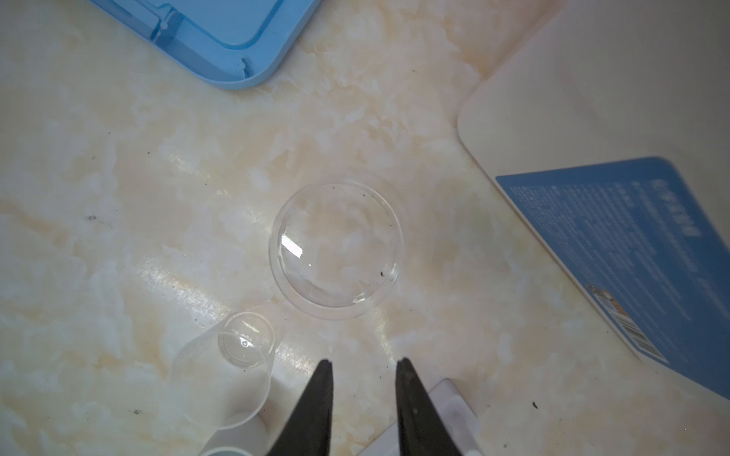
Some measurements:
Is the blue label located at (616, 244) sitting left or right of the fingertips? Right
Looking at this photo, what's the depth of the blue label located at (616, 244)? Roughly is fine. Write numbers in words. One hundred twenty-eight millimetres
Compute the up-down displacement of the blue label located at (616, 244) from the gripper's pointing axis in the gripper frame. Roughly is fine. Write numbers in words. Twenty-three millimetres up
